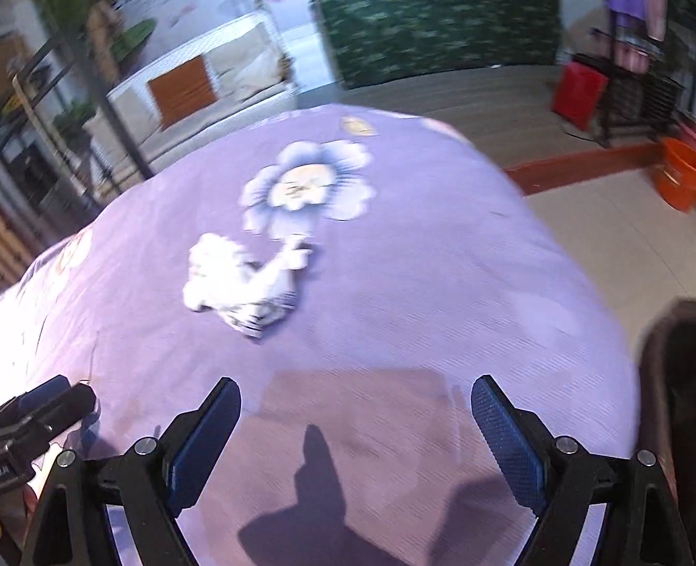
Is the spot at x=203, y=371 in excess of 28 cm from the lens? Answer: no
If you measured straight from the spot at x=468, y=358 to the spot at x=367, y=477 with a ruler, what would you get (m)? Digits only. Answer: 0.074
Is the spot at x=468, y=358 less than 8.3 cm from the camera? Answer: no
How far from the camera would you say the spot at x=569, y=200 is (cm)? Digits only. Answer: 101.8
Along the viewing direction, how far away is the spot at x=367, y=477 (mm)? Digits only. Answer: 123
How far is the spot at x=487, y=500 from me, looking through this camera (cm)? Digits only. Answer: 10.1
